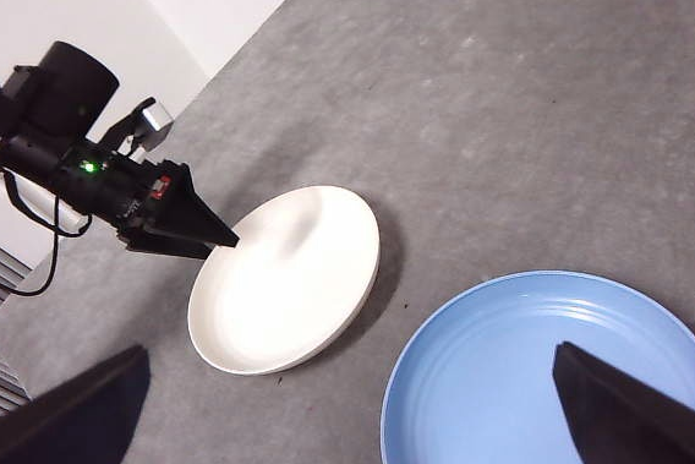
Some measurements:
the white plate at pixel [272, 300] L/R of the jaws:
Left
the blue plate at pixel [479, 449] L/R of the jaws:
Right
gripper-frame vertical shift to the blue plate at pixel [479, 449]:
Down 183 millimetres
jaw tips to the white plate at pixel [272, 300] forward along the gripper's pointing direction:
346 millimetres
